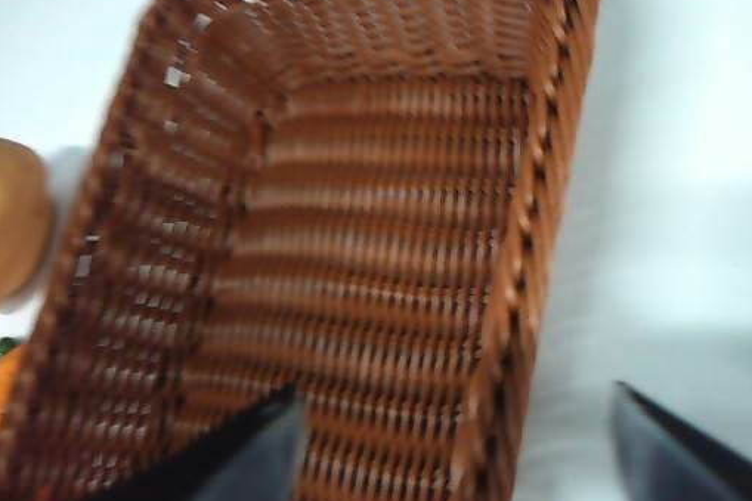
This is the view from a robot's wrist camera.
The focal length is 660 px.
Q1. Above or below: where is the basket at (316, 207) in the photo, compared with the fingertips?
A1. above

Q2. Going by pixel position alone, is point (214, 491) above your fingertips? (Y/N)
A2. N

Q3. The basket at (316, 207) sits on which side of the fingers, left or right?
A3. left

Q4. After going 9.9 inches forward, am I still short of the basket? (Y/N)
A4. N

